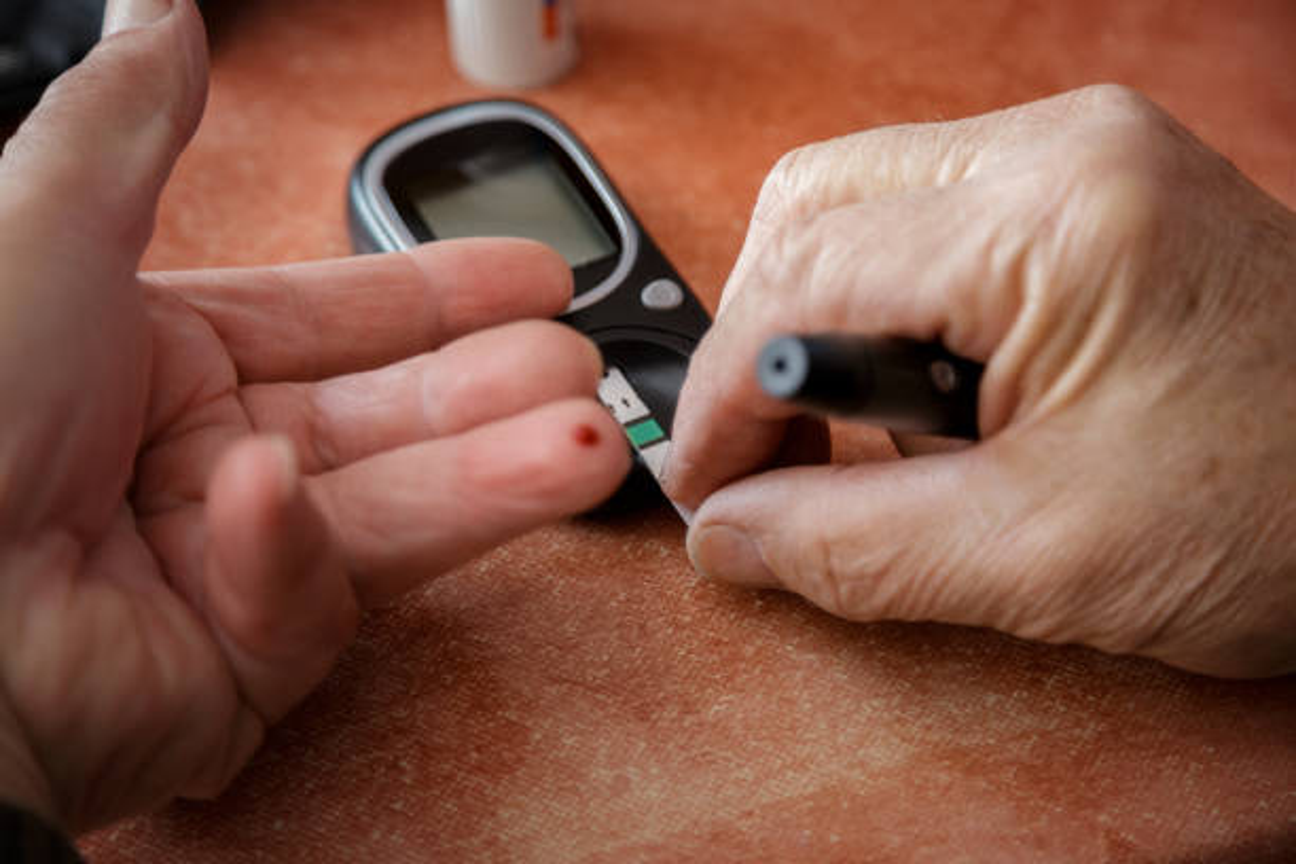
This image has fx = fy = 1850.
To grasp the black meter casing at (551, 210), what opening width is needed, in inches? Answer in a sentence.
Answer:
The width across the black meter casing at (551, 210) works out to 2 in.
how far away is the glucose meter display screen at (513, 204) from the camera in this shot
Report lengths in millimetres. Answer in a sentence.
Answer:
The glucose meter display screen at (513, 204) is at a depth of 389 mm.
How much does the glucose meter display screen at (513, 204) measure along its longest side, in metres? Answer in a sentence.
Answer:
The longest visible dimension of the glucose meter display screen at (513, 204) is 0.04 m.
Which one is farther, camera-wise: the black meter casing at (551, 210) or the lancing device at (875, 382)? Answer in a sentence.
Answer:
Comparing the black meter casing at (551, 210) with the lancing device at (875, 382), the object at greater depth is the black meter casing.
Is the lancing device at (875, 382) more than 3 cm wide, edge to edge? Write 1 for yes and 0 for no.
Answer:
0
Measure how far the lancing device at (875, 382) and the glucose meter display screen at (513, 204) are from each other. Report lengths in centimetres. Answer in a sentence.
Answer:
The lancing device at (875, 382) and the glucose meter display screen at (513, 204) sit about 13 cm from each other.
